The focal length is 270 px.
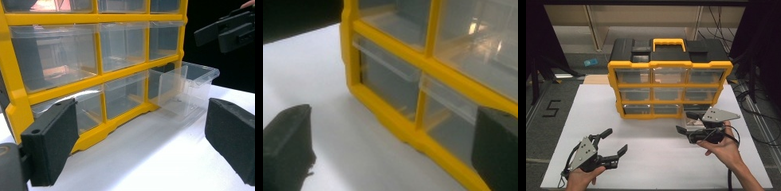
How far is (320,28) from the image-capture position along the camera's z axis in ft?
1.919

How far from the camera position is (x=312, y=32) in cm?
56.8

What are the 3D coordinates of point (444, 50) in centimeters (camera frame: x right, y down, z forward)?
(4.8, -4.0, 24.3)

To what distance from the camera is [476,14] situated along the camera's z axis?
210 millimetres

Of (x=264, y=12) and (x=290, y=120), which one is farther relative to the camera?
(x=264, y=12)

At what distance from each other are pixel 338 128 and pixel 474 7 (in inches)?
8.55

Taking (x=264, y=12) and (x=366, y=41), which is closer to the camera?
(x=366, y=41)

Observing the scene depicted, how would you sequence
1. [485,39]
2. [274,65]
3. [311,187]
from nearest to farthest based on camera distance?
[485,39] < [311,187] < [274,65]

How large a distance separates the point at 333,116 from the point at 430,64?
16.7 cm

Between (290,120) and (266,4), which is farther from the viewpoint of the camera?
(266,4)

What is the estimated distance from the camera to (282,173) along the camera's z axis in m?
0.068

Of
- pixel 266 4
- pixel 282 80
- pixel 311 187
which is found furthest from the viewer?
pixel 266 4

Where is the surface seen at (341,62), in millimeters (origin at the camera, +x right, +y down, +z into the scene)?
(-87, -58, 473)

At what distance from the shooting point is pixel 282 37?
0.543m

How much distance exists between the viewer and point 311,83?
41.9 cm

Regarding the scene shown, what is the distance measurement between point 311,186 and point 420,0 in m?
0.215

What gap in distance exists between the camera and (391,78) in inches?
12.99

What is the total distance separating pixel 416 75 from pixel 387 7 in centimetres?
7.8

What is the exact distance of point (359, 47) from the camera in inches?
12.91

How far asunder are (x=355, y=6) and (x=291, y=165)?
0.274 metres

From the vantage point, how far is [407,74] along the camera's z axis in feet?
0.916

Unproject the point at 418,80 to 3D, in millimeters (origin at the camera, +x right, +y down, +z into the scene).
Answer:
(27, -15, 277)

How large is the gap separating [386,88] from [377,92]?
0.81 inches
